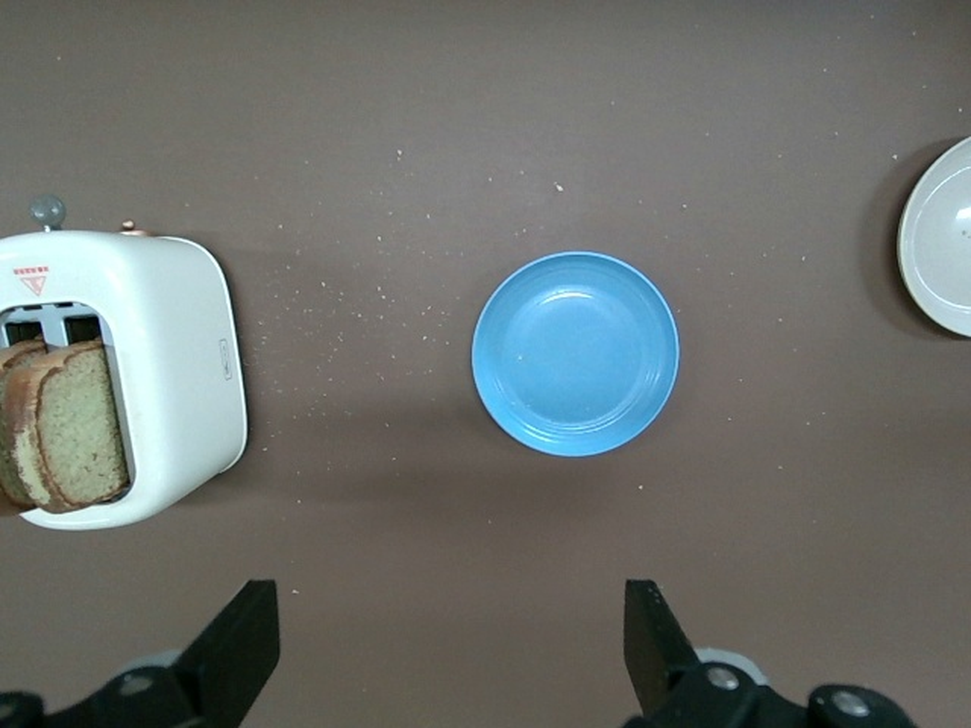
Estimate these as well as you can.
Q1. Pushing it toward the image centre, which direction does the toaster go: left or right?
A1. right

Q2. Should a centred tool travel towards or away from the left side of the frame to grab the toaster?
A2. towards

